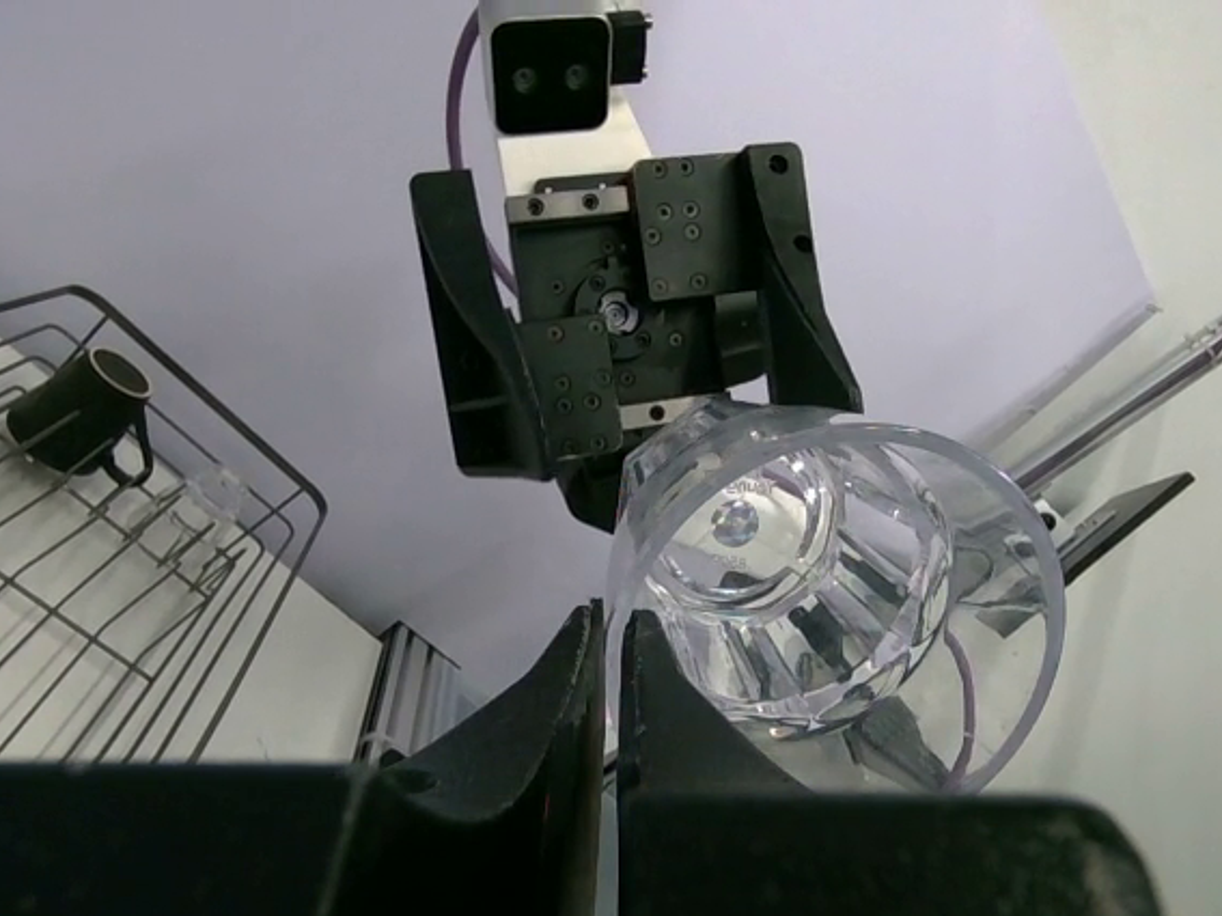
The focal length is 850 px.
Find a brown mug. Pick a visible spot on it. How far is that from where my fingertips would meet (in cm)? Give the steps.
Where the fingertips would meet: at (616, 623), depth ≈ 14.9 cm
Brown mug: at (82, 410), depth ≈ 60.0 cm
Ahead = object depth - fingertip depth = 60.0 - 14.9 = 45.1 cm
Right of the fingertips ≈ -40.2 cm
Down from the fingertips ≈ -9.8 cm
Total distance = sqrt(ahead^2 + right^2 + down^2) = sqrt(45.1^2 + (-40.2)^2 + (-9.8)^2) = 61.2 cm
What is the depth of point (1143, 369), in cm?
92.4
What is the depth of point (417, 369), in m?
0.801
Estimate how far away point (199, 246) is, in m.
0.723
